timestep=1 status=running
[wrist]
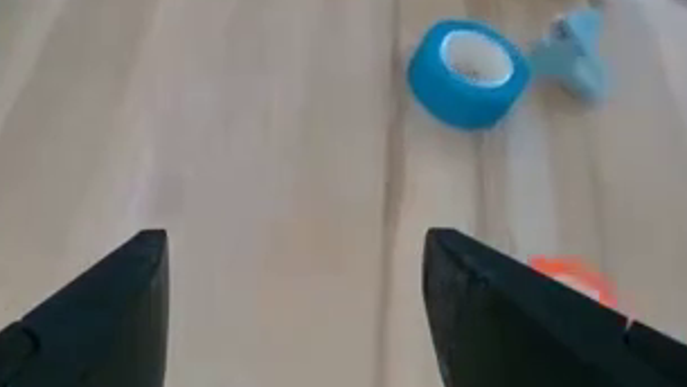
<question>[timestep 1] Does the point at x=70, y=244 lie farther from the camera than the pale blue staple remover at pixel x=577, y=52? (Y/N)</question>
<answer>N.</answer>
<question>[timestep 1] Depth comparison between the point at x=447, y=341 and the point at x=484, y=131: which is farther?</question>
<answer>The point at x=484, y=131.</answer>
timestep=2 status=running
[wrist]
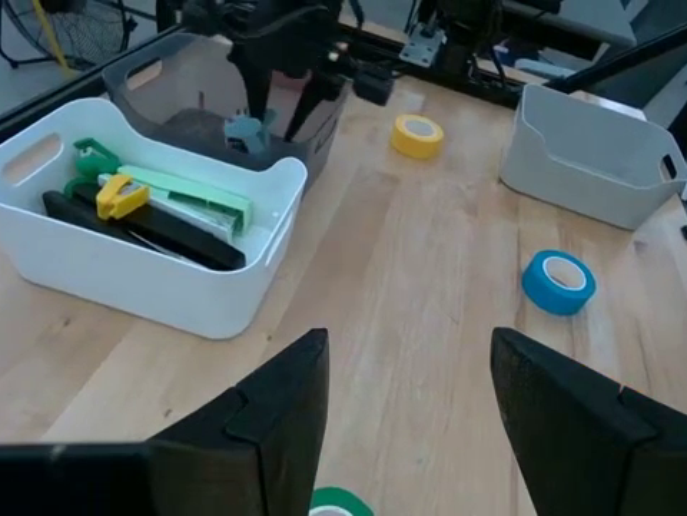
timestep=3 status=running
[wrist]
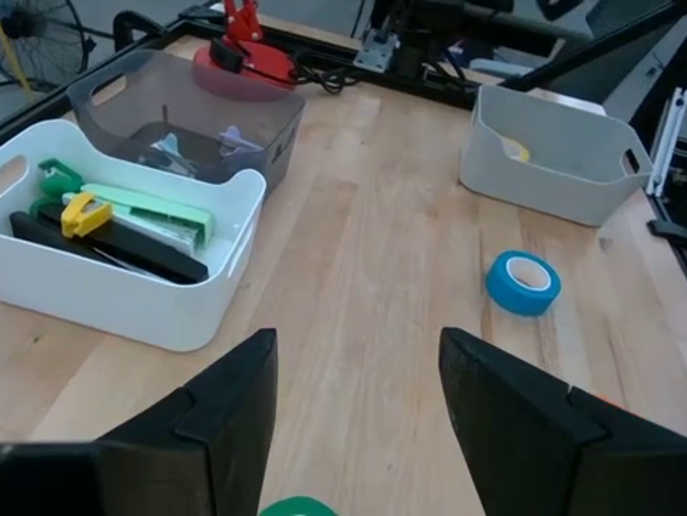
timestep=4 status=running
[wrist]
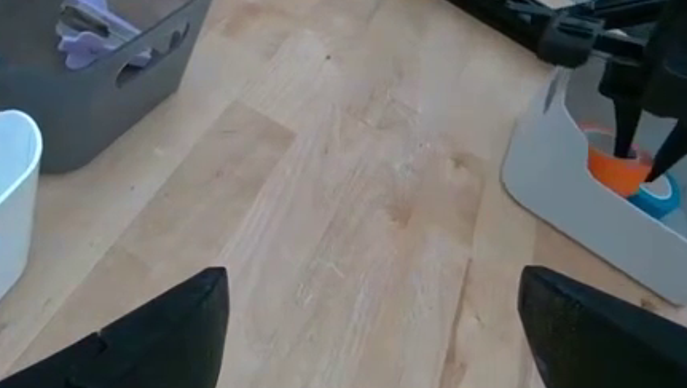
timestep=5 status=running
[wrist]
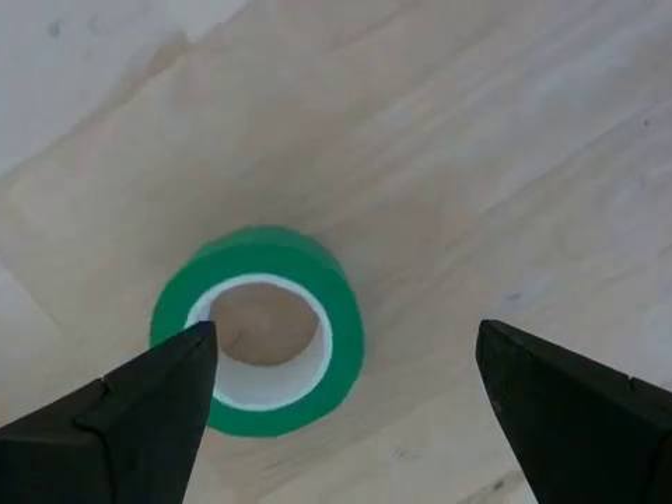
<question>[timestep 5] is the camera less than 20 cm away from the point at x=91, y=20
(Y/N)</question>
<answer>Y.</answer>
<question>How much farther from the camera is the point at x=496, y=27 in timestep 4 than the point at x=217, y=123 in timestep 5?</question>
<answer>40.4 cm.</answer>
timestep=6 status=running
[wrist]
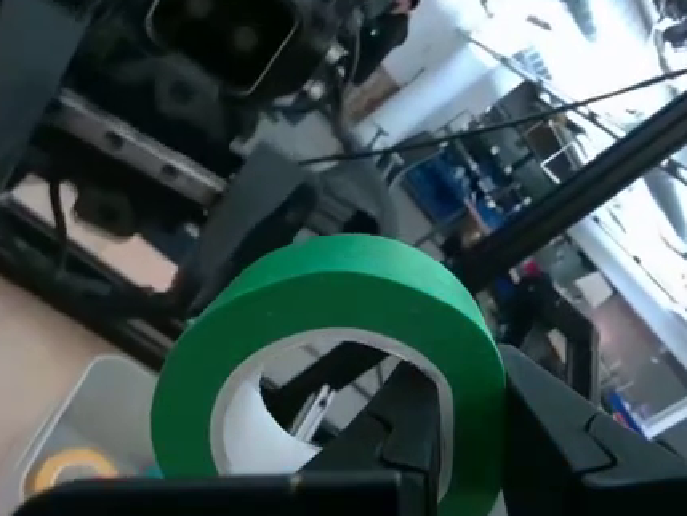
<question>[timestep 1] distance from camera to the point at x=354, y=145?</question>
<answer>38.7 cm.</answer>
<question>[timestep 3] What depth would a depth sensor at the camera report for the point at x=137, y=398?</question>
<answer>29.9 cm.</answer>
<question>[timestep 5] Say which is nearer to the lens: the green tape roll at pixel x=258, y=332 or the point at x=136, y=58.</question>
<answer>The point at x=136, y=58.</answer>
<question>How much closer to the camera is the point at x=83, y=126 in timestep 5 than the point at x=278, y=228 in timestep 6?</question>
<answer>5.9 cm.</answer>
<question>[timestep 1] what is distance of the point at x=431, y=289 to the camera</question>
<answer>10.8 cm.</answer>
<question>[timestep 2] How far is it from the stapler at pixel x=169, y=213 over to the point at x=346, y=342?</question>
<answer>17.0 cm.</answer>
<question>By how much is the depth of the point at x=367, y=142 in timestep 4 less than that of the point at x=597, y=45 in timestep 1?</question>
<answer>13.4 cm.</answer>
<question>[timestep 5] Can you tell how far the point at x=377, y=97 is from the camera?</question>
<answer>14.1 cm.</answer>
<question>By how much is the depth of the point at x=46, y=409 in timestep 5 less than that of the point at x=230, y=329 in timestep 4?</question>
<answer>19.4 cm.</answer>
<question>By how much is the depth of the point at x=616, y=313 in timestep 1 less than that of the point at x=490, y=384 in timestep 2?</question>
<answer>26.8 cm.</answer>
